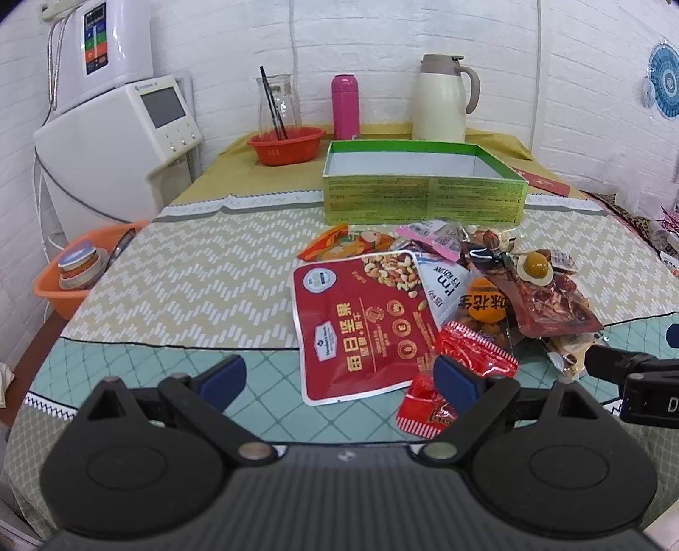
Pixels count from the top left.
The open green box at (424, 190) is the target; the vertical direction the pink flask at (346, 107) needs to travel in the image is down.
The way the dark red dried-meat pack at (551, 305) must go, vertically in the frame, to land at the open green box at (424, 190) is up.
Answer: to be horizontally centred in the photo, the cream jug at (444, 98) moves left.
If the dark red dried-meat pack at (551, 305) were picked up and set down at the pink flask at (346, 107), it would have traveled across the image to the left.
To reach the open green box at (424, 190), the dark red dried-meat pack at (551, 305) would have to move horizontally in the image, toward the left.
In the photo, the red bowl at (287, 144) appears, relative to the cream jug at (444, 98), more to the left.
